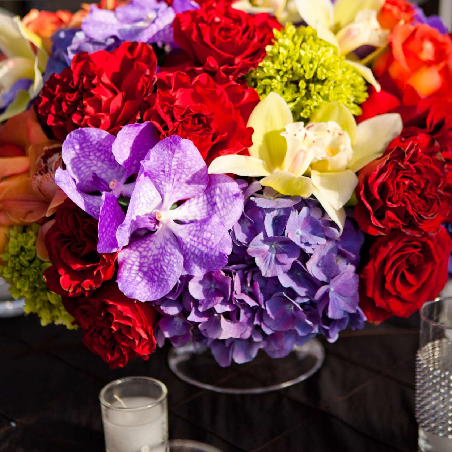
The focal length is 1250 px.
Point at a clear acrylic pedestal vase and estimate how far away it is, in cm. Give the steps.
Position in the image: (246, 373)
Opposite edges: (172, 370), (321, 366)
Span in pixels = sqrt((321 - 172)**2 + (370 - 366)**2) = 149 px
Physical span ~ 14.6 cm
Depth = focal length * physical span / span in pixels = 1250 * 14.6 / 149 = 122.5 cm
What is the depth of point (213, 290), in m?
1.063
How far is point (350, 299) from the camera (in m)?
1.087
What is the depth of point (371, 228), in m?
1.063
